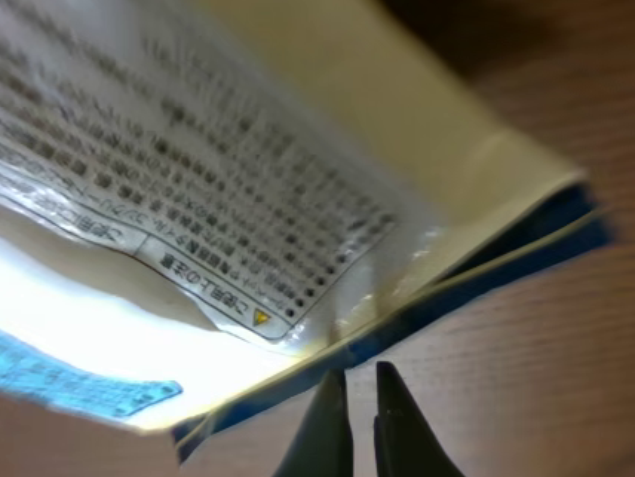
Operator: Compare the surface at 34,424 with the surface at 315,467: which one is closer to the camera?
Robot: the surface at 315,467
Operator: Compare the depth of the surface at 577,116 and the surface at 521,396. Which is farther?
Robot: the surface at 521,396
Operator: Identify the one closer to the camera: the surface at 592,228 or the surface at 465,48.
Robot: the surface at 465,48
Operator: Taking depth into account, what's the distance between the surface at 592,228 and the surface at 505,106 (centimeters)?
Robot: 4.3 cm
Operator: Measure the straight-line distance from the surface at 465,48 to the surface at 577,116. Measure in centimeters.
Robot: 3.1 cm
